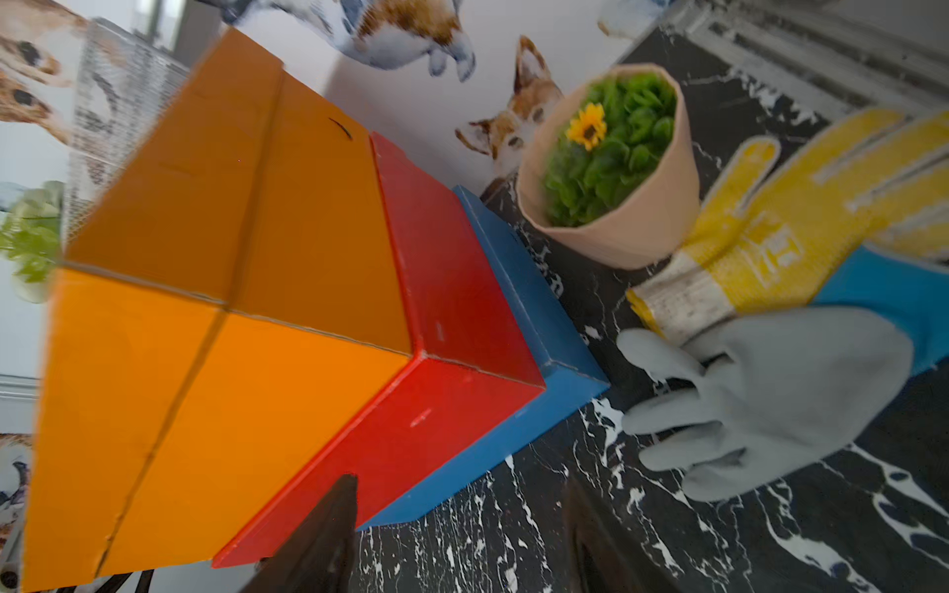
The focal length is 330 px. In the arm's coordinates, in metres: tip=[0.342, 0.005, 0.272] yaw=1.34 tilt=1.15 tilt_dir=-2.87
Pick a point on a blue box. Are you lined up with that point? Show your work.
Blue box: pixel (575, 379)
Going straight down, the gripper lands at: (703, 486)
Offset right in the picture ≈ -0.062 m
Offset up in the picture ≈ 0.074 m
Picture right, in the arm's axes = (cos(yaw), sin(yaw)) = (cos(1.34), sin(1.34)) = (0.229, 0.973)
Picture up, in the arm's axes = (-sin(yaw), cos(yaw)) = (-0.973, 0.229)
Move = offset right · picture right + offset up · picture up = -0.062 · (0.229, 0.973) + 0.074 · (-0.973, 0.229) = (-0.086, -0.043) m
Target = tip + move = (0.342, 0.005) + (-0.086, -0.043) = (0.256, -0.038) m
Length of the move = √((-0.086)² + (-0.043)²) = 0.096 m
Lined up (within 0.02 m)? 0.096 ≥ 0.02, so no
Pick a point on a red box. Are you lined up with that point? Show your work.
Red box: pixel (469, 379)
Going straight down, the gripper lands at: (703, 486)
Offset right in the picture ≈ -0.059 m
Offset up in the picture ≈ 0.051 m
Picture right, in the arm's axes = (cos(yaw), sin(yaw)) = (cos(1.34), sin(1.34)) = (0.229, 0.973)
Picture up, in the arm's axes = (-sin(yaw), cos(yaw)) = (-0.973, 0.229)
Move = offset right · picture right + offset up · picture up = -0.059 · (0.229, 0.973) + 0.051 · (-0.973, 0.229) = (-0.063, -0.046) m
Target = tip + move = (0.342, 0.005) + (-0.063, -0.046) = (0.279, -0.041) m
Length of the move = √((-0.063)² + (-0.046)²) = 0.078 m
Lined up (within 0.02 m)? 0.078 ≥ 0.02, so no
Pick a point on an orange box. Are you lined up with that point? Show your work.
Orange box: pixel (229, 334)
Going straight down, the gripper lands at: (703, 486)
Offset right in the picture ≈ -0.060 m
Offset up in the picture ≈ 0.045 m
Picture right, in the arm's axes = (cos(yaw), sin(yaw)) = (cos(1.34), sin(1.34)) = (0.229, 0.973)
Picture up, in the arm's axes = (-sin(yaw), cos(yaw)) = (-0.973, 0.229)
Move = offset right · picture right + offset up · picture up = -0.060 · (0.229, 0.973) + 0.045 · (-0.973, 0.229) = (-0.058, -0.048) m
Target = tip + move = (0.342, 0.005) + (-0.058, -0.048) = (0.284, -0.043) m
Length of the move = √((-0.058)² + (-0.048)²) = 0.075 m
Lined up (within 0.02 m)? 0.075 ≥ 0.02, so no
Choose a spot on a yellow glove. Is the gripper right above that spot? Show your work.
Yellow glove: pixel (716, 275)
Going straight down, the gripper lands at: (703, 486)
Offset right in the picture ≈ 0.050 m
Offset up in the picture ≈ 0.141 m
Picture right, in the arm's axes = (cos(yaw), sin(yaw)) = (cos(1.34), sin(1.34)) = (0.229, 0.973)
Picture up, in the arm's axes = (-sin(yaw), cos(yaw)) = (-0.973, 0.229)
Move = offset right · picture right + offset up · picture up = 0.050 · (0.229, 0.973) + 0.141 · (-0.973, 0.229) = (-0.126, 0.081) m
Target = tip + move = (0.342, 0.005) + (-0.126, 0.081) = (0.216, 0.086) m
Length of the move = √((-0.126)² + 0.081²) = 0.150 m
Lined up (within 0.02 m)? 0.150 ≥ 0.02, so no
